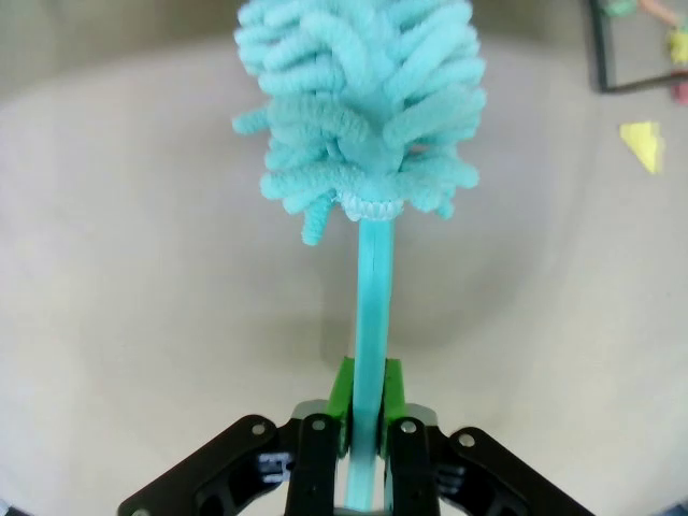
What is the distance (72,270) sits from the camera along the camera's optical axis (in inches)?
7.72

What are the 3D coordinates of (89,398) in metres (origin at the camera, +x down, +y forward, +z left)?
(0.087, 0.221, 0.168)

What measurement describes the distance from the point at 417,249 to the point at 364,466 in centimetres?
9.9

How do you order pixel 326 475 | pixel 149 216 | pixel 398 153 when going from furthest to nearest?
pixel 149 216, pixel 398 153, pixel 326 475

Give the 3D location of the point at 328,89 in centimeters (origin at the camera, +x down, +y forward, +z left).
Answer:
(-5.1, 10.4, 0.2)

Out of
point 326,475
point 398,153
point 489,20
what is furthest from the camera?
point 489,20

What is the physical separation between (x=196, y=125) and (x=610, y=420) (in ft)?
0.950

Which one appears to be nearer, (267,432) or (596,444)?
(267,432)

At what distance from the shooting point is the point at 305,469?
0.275ft

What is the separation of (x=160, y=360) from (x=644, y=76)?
1.005 feet

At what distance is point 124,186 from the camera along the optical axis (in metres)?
0.179

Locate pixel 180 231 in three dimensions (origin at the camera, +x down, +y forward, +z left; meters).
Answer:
(-0.019, 0.182, 0.077)

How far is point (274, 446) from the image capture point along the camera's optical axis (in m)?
0.093

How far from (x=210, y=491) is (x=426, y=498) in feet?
0.160

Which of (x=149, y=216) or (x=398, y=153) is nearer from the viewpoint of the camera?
(x=398, y=153)

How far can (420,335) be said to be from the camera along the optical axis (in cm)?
18.9

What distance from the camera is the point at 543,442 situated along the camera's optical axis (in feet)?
0.659

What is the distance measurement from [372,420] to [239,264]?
0.331 ft

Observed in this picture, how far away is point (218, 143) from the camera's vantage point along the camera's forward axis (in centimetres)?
16.8

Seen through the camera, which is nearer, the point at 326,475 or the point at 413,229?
the point at 326,475

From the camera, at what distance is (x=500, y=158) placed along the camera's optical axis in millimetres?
163

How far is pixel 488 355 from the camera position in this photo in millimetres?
189
